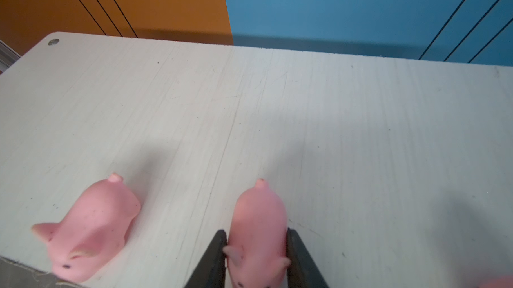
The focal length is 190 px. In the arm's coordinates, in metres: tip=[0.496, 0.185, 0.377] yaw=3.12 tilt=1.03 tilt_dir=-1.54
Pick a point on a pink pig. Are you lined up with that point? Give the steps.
Pink pig: pixel (258, 239)
Spot straight below the gripper: (253, 239)
Offset right in the image ≈ 0.003 m
Offset up in the image ≈ -0.001 m
Image right, in the arm's axes = (cos(yaw), sin(yaw)) = (cos(3.12), sin(3.12)) = (-1.000, 0.022)
Image up, in the arm's axes = (-sin(yaw), cos(yaw)) = (-0.022, -1.000)
Move = offset right × image right + offset up × image up = 0.003 × (-1.000, 0.022) + (-0.001) × (-0.022, -1.000) = (-0.003, 0.001) m
Goal = tip + move = (0.496, 0.185) + (-0.003, 0.001) = (0.493, 0.186) m
Distance to move = √((-0.003)² + 0.001²) = 0.003 m
Lined up (within 0.02 m)? 0.003 < 0.02, so yes
